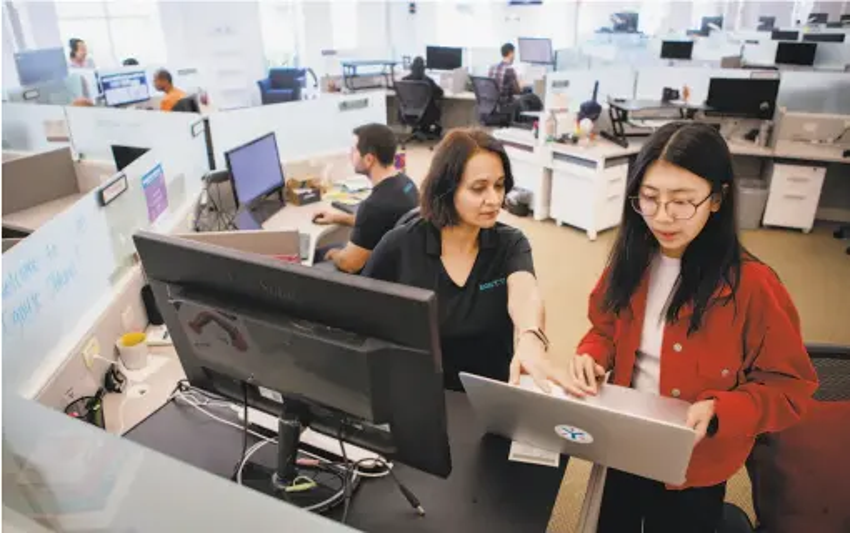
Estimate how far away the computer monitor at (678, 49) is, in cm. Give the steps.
Edge pixels: (660, 50), (692, 50)
Real size ≈ 40.1 cm
Size in pixels = 692 − 660 = 32 px
Focal length ≈ 600 px
Depth = focal length × real size / size in pixels = 600 × 40.1 / 32 = 751.9 cm
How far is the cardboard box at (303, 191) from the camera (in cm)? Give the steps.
Edge pixels: (286, 190), (321, 190)
Real size ≈ 20.1 cm
Size in pixels = 321 − 286 = 35 px
Depth = focal length × real size / size in pixels = 600 × 20.1 / 35 = 344.6 cm
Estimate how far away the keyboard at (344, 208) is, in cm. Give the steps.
Edge pixels: (330, 205), (358, 207)
Real size ≈ 14.9 cm
Size in pixels = √((358 − 330)² + (207 − 205)²) = 28 px
Depth = focal length × real size / size in pixels = 600 × 14.9 / 28 = 319.3 cm
